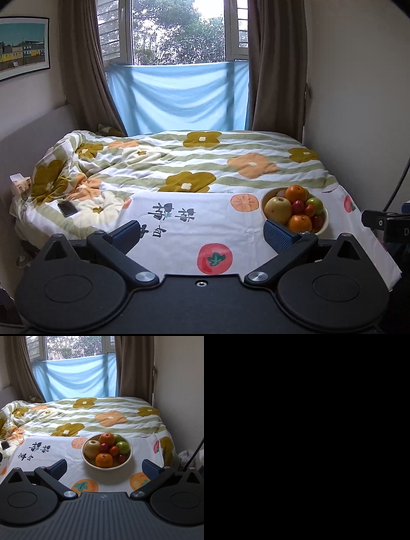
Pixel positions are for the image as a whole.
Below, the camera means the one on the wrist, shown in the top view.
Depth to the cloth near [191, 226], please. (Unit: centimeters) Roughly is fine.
48
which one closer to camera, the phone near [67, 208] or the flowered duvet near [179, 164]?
phone
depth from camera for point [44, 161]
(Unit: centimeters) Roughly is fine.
83
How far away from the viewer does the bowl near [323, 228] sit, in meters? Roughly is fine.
0.40
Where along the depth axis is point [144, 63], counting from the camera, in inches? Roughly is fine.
58
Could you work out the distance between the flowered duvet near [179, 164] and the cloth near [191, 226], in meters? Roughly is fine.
0.70
